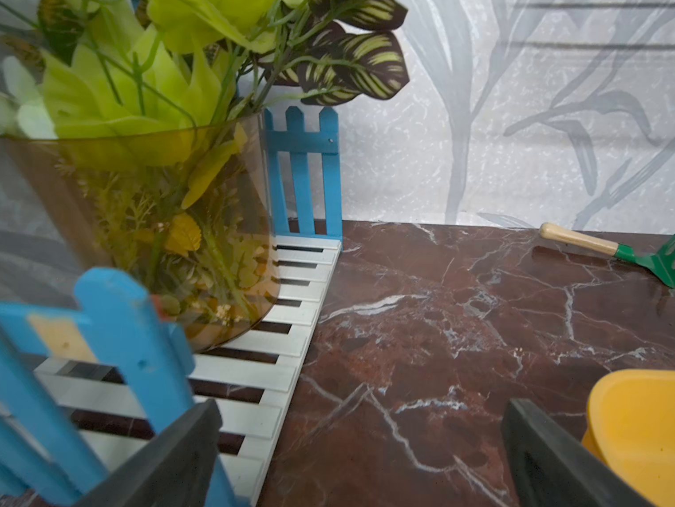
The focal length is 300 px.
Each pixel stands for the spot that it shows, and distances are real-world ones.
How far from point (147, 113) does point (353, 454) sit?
0.768 ft

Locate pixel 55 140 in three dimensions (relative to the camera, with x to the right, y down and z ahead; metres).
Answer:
(-0.143, -0.054, 0.163)

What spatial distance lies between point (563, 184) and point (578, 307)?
0.221 metres

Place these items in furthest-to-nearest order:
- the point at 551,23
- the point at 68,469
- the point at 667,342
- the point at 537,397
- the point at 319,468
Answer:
the point at 551,23 > the point at 667,342 > the point at 537,397 > the point at 319,468 > the point at 68,469

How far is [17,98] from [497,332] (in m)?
0.371

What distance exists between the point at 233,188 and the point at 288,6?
0.394 ft

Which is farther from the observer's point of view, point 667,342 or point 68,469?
point 667,342

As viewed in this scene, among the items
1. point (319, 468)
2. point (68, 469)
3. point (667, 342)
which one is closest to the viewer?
point (68, 469)

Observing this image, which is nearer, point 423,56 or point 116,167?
point 116,167

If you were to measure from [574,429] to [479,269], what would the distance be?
0.185 m

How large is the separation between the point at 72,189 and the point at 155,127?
0.068 metres

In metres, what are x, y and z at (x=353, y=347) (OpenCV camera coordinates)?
(0.016, 0.081, 0.277)

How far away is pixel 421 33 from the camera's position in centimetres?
37.1

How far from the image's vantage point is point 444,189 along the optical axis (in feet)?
1.527

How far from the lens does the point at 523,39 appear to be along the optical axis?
35.7 centimetres

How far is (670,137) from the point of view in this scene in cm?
37.9

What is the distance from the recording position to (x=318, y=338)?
28.7cm

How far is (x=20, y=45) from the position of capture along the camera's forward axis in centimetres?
16.3

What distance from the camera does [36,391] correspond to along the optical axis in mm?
134

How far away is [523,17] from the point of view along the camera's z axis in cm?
34.6

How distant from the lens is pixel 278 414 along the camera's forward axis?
214mm

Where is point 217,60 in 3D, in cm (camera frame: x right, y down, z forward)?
(-7.6, -11.6, 19.6)

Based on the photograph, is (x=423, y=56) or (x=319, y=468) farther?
(x=423, y=56)
